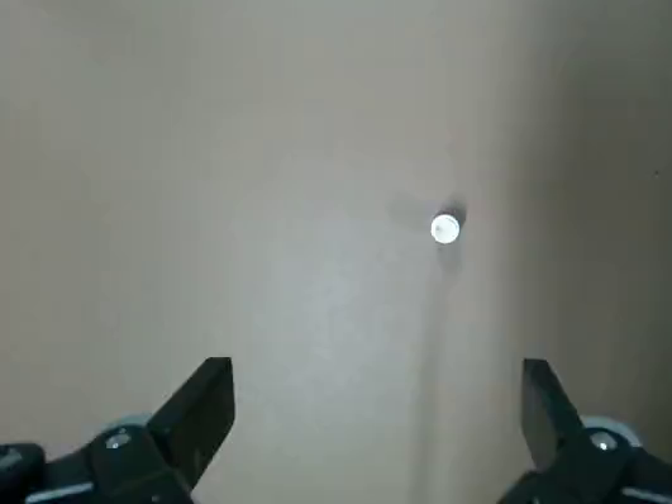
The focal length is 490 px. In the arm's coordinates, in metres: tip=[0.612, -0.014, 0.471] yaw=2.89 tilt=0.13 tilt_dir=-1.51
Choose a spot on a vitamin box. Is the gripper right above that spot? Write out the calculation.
Vitamin box: at (444, 229)
Going straight down, the gripper lands at: (421, 244)
Error right in the image ~ 0.028 m
Error up in the image ~ 0.022 m
Image right, in the arm's axes = (cos(yaw), sin(yaw)) = (cos(2.89), sin(2.89)) = (-0.969, 0.249)
Image up, in the arm's axes = (-sin(yaw), cos(yaw)) = (-0.249, -0.969)
Move = error right * image right + error up * image up = 0.028 * (-0.969, 0.249) + 0.022 * (-0.249, -0.969) = (-0.033, -0.014) m
Target = tip + move = (0.612, -0.014) + (-0.033, -0.014) = (0.579, -0.028) m
Length of the move = sqrt((-0.033)**2 + (-0.014)**2) = 0.036 m
Lined up (within 0.02 m)? 0.036 >= 0.02, so no
